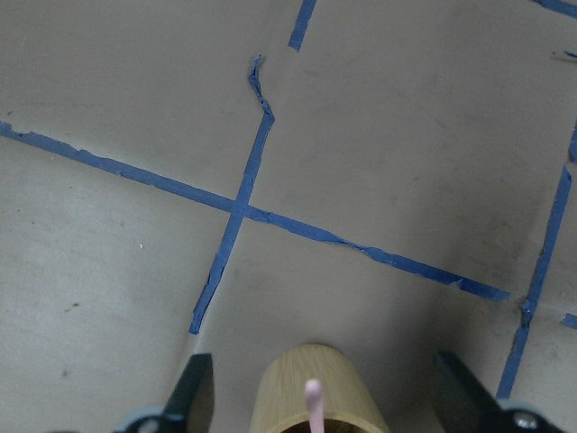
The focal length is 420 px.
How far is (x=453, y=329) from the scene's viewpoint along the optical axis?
0.317 meters

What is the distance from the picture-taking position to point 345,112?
326 millimetres

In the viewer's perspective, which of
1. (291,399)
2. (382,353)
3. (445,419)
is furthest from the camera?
(382,353)

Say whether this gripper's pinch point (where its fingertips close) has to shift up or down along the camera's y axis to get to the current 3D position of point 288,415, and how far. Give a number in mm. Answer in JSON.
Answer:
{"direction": "down", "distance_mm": 34}

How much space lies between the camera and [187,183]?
12.68 inches

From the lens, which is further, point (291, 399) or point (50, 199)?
point (50, 199)

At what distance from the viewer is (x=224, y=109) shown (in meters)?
0.326

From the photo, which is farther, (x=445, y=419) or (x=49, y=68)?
(x=49, y=68)

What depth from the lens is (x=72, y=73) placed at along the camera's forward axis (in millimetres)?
326

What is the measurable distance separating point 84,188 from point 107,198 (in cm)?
2.0

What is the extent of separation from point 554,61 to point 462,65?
2.94 inches

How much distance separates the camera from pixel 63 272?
0.317 m

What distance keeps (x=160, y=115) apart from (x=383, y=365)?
258mm

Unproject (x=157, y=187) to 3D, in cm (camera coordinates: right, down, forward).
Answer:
(-10.5, -2.1, 32.2)

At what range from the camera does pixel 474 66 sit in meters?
0.329

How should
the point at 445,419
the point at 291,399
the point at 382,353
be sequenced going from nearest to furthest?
the point at 445,419 < the point at 291,399 < the point at 382,353

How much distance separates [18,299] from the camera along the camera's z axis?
1.037ft

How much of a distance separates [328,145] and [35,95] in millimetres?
233

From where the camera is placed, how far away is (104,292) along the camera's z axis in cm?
31.7

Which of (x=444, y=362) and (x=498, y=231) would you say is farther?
(x=498, y=231)

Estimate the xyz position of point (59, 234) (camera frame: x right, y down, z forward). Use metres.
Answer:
(-0.180, 0.016, 0.319)

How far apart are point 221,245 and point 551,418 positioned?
284mm

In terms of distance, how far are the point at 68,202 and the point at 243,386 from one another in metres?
0.195

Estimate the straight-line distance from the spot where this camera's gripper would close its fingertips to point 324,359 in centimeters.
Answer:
12.2

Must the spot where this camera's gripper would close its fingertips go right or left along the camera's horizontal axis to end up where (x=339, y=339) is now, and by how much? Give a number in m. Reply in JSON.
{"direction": "right", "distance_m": 0.024}

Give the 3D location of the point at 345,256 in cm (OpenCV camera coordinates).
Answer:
(4.0, 3.3, 32.0)

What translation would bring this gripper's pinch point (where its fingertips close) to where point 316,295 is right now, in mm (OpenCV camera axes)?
(7, 2, 158)
